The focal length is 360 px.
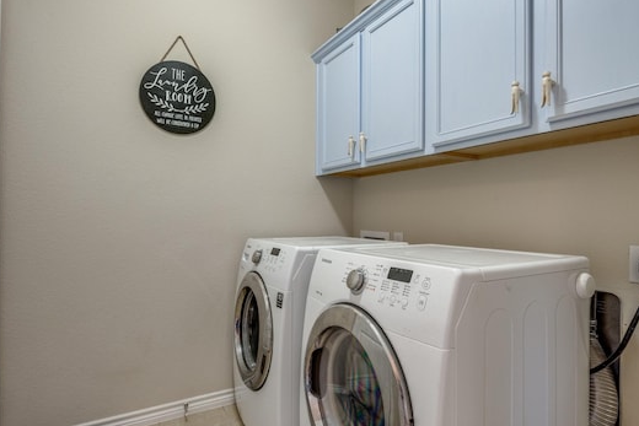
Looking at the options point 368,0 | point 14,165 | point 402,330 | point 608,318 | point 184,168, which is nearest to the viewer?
point 402,330

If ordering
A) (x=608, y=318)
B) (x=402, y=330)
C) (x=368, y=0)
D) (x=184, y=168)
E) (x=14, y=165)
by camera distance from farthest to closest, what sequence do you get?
(x=368, y=0)
(x=184, y=168)
(x=14, y=165)
(x=608, y=318)
(x=402, y=330)

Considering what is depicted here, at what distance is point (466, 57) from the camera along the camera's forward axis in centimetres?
136

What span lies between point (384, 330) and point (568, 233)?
872 mm

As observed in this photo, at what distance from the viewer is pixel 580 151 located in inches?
53.1

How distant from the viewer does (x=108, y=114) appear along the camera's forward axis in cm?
174

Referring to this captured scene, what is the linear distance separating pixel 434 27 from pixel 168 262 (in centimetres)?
169

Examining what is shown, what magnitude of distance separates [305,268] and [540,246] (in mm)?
939

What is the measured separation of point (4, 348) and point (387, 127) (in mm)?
2025

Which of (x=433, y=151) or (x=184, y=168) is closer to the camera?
(x=433, y=151)

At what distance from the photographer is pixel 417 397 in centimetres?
88

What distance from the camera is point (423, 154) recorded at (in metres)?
1.58

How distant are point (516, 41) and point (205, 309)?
73.8 inches

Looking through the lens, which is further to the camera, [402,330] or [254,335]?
[254,335]

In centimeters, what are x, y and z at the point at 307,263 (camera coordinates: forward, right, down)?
(150, -5, 21)

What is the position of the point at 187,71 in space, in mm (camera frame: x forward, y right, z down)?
(1918, -724, -769)

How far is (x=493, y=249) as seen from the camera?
1485 mm

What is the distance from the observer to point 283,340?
1.47 metres

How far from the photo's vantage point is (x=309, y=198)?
234 centimetres

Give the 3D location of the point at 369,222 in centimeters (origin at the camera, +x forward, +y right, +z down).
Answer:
(237, 32, 7)

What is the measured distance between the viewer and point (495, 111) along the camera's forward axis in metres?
1.27

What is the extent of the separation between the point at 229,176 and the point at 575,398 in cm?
179

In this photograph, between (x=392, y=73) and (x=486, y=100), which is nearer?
(x=486, y=100)
